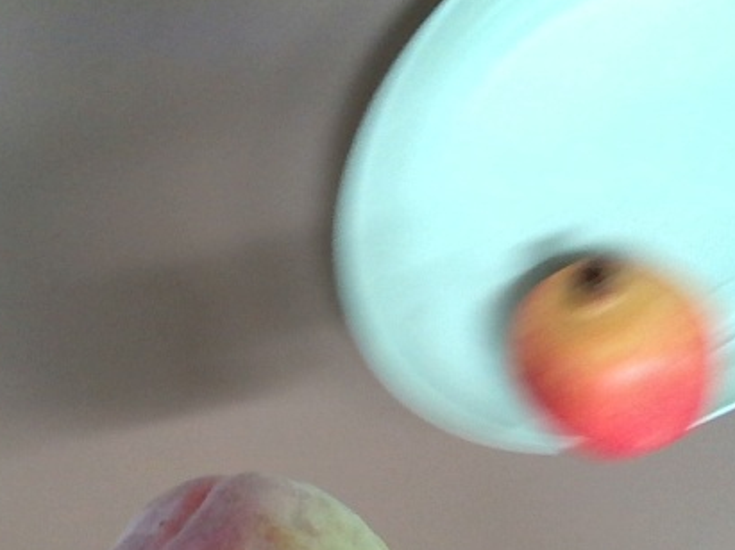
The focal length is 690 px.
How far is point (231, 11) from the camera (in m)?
0.231
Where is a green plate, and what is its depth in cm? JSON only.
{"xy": [648, 102], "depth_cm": 25.2}
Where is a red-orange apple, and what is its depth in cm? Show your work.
Location: (612, 343)
Edges: (562, 269), (675, 439)
Apparent size = √((675 - 562)² + (439 - 269)²) = 204 px
Actual size ≈ 7.9 cm
Depth = focal length · actual size / apparent size = 690 · 7.9 / 204 = 26.7 cm
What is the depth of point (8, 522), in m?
0.383
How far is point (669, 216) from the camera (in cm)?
28.0
